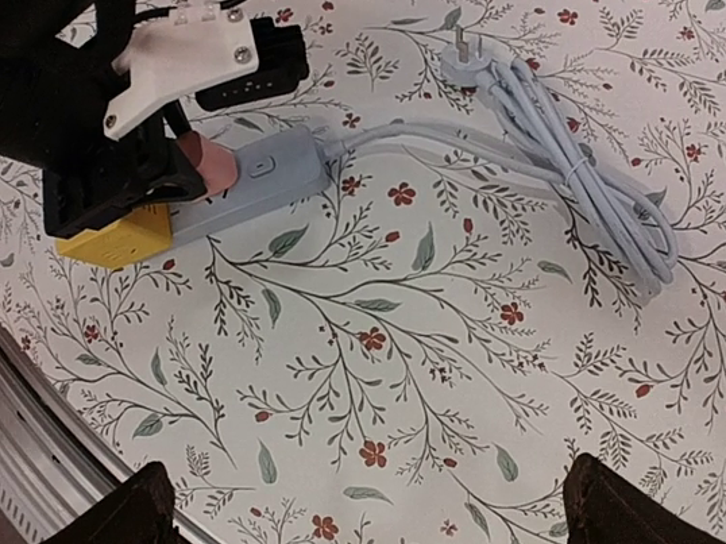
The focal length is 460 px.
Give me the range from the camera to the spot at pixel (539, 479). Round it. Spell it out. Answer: Ten inches.
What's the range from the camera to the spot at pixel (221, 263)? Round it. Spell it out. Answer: Thirteen inches.
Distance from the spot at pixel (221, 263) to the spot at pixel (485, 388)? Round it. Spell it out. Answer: Eight inches.
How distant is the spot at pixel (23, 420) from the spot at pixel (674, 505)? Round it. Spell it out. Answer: Twenty-one inches.
